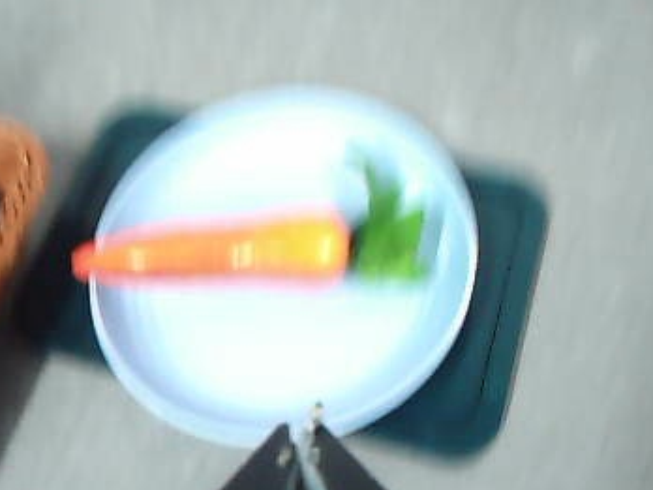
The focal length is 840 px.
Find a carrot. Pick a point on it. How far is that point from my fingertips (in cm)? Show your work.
Where the fingertips would meet: pixel (306, 486), depth ≈ 12.3 cm
Carrot: pixel (308, 246), depth ≈ 41.3 cm
Forward = object depth - fingertip depth = 41.3 - 12.3 = 29.0 cm
Right of the fingertips ≈ 0.3 cm
Down from the fingertips ≈ -4.7 cm
Distance = √(forward² + right² + down²) = √(29.0² + 0.3² + (-4.7)²) = 29.4 cm
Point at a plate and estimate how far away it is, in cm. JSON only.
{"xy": [229, 361], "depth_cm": 43.6}
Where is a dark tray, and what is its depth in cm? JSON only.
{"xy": [455, 415], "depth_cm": 41.0}
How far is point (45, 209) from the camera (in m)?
0.499
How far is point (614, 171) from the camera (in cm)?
46.7
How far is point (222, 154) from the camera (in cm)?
47.6
